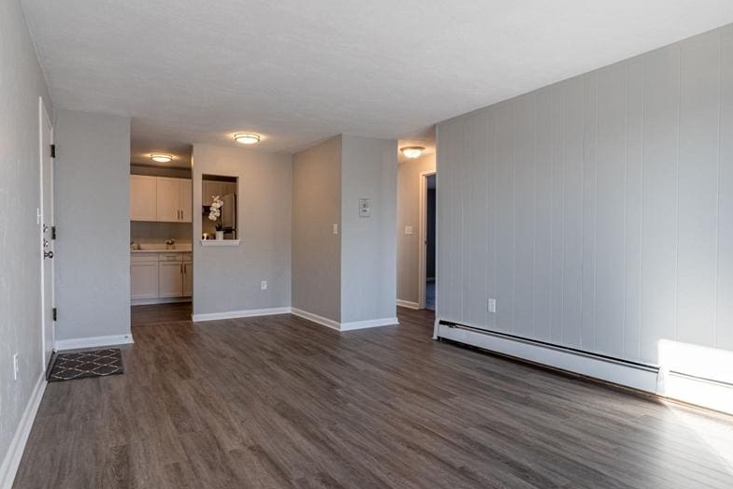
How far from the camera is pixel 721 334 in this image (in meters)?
3.03

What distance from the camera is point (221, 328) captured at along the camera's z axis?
5.45 meters

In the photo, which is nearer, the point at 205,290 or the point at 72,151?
the point at 72,151

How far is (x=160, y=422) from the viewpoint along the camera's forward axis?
260 centimetres

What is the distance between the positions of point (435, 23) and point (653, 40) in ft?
5.16

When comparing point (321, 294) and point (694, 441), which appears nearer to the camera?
point (694, 441)

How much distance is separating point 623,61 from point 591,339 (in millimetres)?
2180

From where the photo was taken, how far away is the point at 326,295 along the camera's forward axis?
586 cm

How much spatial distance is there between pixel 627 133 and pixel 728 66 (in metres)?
0.67

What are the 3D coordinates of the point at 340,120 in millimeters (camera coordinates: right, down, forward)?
(-305, -1384, 4912)

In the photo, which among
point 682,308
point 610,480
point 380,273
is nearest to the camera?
point 610,480

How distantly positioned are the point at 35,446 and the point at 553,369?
3832mm

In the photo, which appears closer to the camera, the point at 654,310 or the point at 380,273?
the point at 654,310

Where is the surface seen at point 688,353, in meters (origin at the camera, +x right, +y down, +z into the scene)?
(2.20, 0.76, 3.18)

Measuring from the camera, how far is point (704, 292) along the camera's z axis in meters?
3.12

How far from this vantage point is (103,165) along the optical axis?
445 cm

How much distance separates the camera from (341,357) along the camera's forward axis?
4.24m

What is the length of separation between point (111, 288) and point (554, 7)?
462 centimetres

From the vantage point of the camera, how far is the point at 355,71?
11.5 ft

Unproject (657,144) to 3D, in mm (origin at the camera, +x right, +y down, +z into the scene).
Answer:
(2084, -719, 3343)

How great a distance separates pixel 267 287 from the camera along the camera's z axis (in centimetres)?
657

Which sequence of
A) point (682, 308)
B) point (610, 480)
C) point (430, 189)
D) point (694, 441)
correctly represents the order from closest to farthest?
point (610, 480), point (694, 441), point (682, 308), point (430, 189)

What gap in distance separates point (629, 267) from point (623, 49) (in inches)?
62.7
